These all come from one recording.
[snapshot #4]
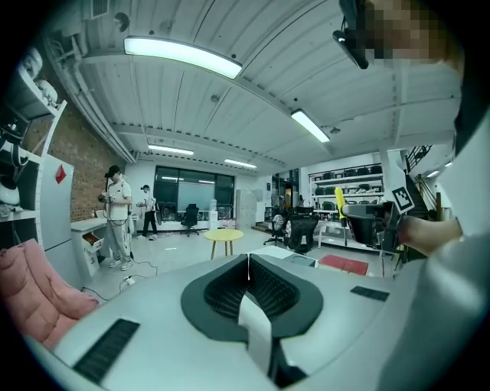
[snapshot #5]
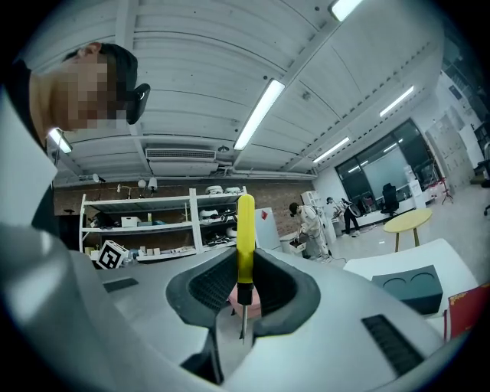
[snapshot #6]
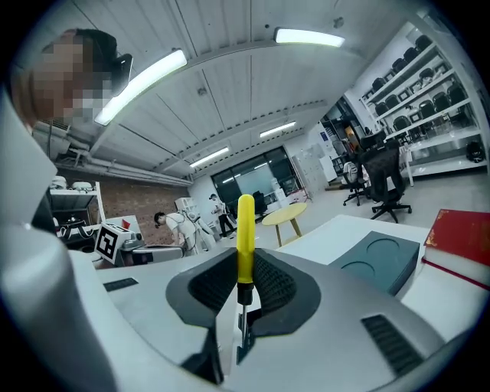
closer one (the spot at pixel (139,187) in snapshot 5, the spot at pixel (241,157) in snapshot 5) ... spot at pixel (139,187) in snapshot 5
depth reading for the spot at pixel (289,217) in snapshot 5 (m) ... 3.51
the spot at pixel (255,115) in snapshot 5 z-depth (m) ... 1.39
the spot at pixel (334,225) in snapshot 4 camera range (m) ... 2.81
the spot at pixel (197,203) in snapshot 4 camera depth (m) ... 4.66
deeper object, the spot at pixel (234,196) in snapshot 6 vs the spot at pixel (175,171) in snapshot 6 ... spot at pixel (234,196) in snapshot 6
